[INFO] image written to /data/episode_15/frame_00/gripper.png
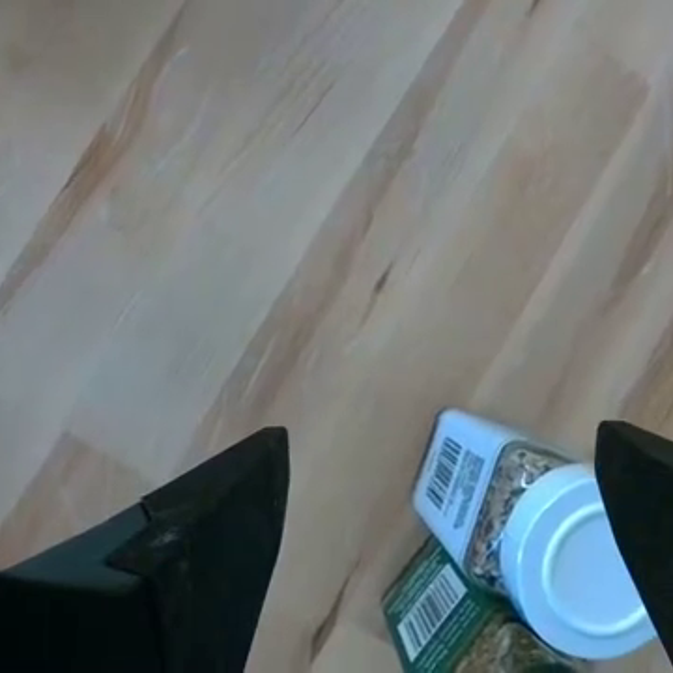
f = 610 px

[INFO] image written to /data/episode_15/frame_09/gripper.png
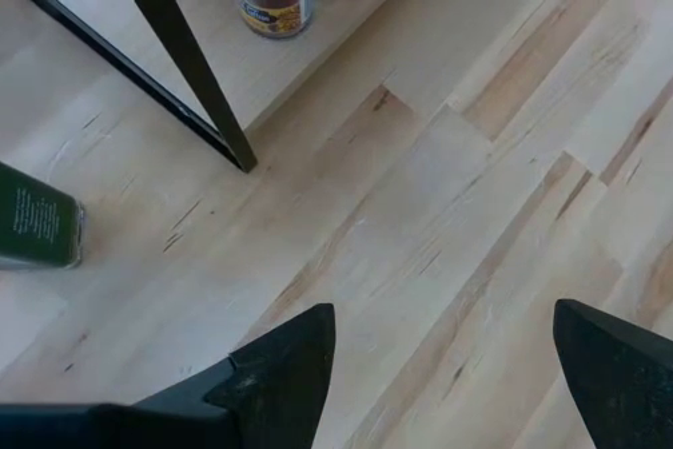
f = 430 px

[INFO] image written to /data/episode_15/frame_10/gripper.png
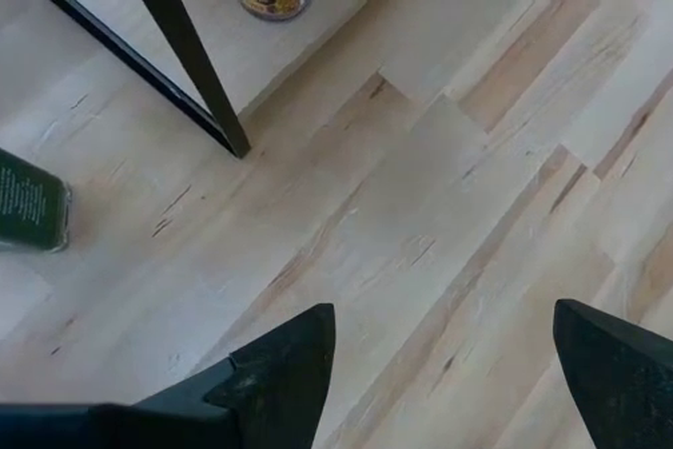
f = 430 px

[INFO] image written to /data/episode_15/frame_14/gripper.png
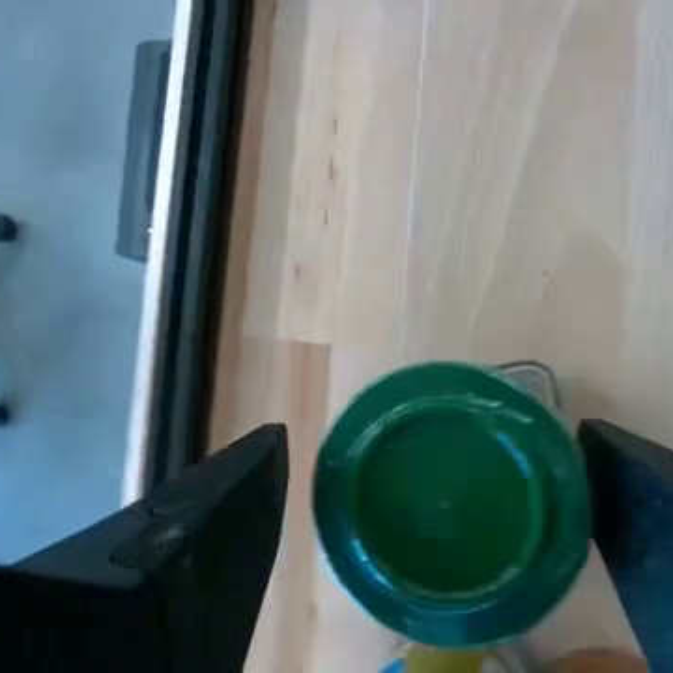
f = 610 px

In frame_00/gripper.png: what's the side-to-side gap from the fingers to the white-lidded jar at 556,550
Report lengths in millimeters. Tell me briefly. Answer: 31mm to the right, approximately.
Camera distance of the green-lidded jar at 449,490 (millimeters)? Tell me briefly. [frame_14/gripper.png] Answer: It's roughly 91mm from the lens.
